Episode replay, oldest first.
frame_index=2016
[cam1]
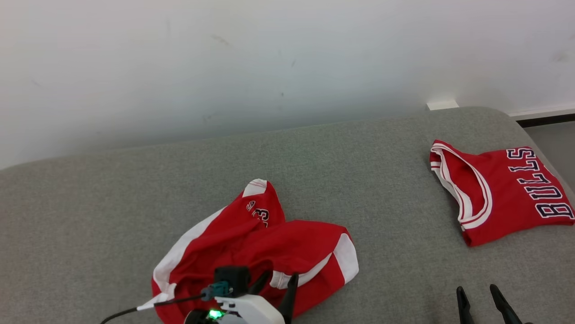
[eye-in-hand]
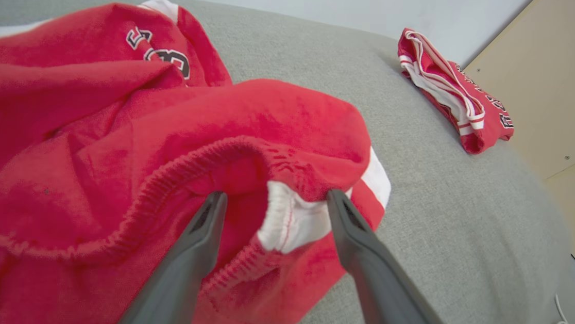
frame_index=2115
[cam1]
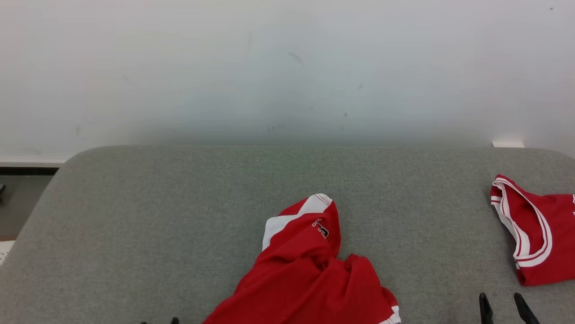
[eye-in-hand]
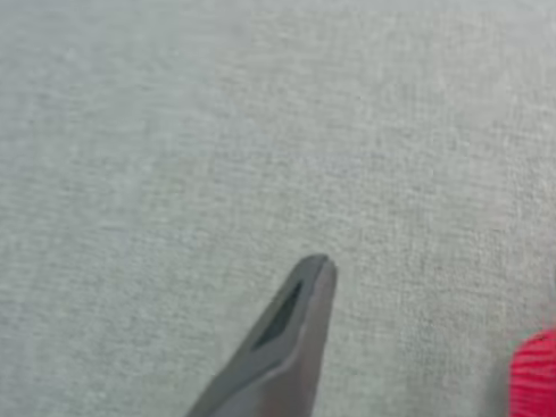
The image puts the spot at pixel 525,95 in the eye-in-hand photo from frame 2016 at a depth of 95.1 centimeters.
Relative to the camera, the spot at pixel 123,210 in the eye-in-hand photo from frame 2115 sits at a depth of 18.1 centimeters.
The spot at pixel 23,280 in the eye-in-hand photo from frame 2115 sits 17.0 centimeters from the camera.
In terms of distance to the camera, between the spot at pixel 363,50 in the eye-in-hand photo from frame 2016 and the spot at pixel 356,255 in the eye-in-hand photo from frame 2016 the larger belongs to the spot at pixel 363,50 in the eye-in-hand photo from frame 2016.
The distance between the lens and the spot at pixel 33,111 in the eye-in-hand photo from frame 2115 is 20.5 centimeters.
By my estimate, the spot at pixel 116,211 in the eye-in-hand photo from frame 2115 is 18.1 centimeters from the camera.
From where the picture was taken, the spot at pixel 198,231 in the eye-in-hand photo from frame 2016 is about 7.8 centimeters away.
